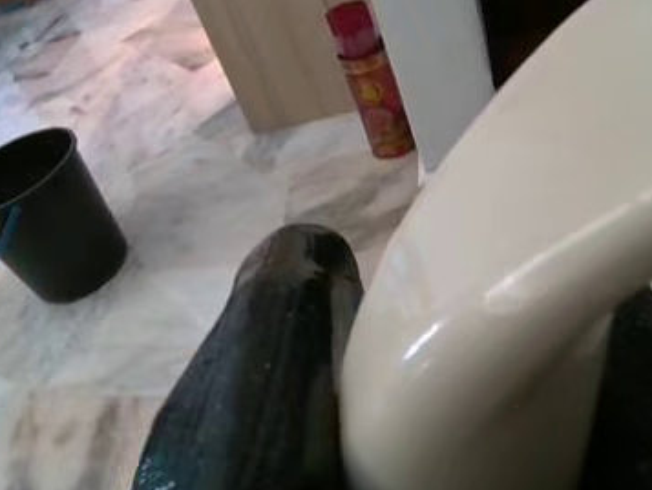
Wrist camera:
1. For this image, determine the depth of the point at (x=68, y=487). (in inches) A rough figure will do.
45
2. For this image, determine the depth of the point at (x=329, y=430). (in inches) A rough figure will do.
3
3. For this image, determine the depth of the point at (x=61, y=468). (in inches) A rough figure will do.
46
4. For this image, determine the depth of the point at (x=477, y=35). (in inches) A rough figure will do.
41
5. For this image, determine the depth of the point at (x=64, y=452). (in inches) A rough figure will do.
47
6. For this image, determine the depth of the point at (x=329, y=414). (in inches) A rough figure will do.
3
